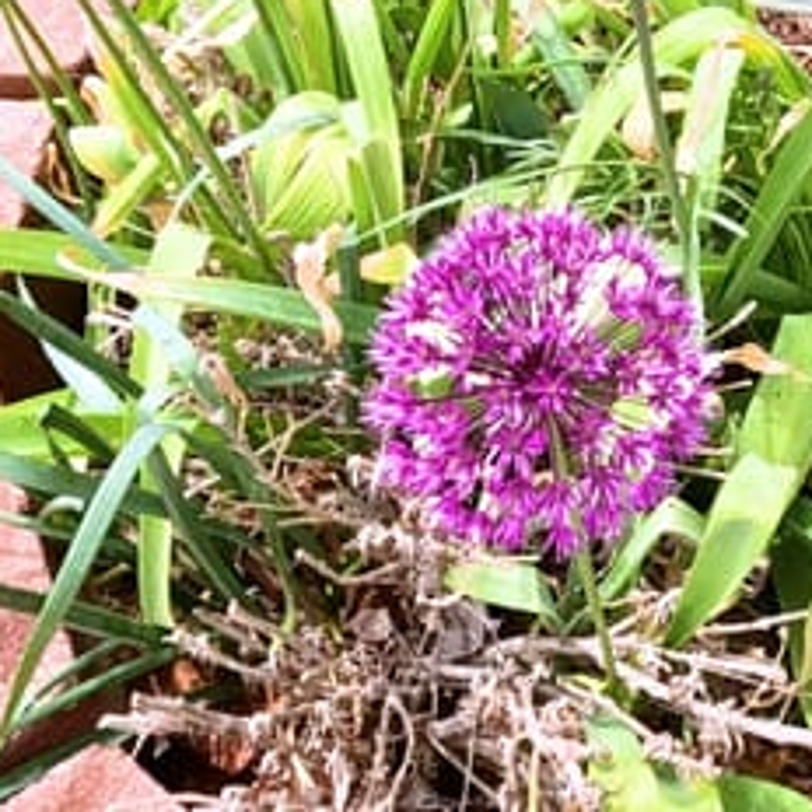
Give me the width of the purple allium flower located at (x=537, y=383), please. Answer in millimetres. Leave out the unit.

99

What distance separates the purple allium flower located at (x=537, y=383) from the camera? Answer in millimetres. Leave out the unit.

506

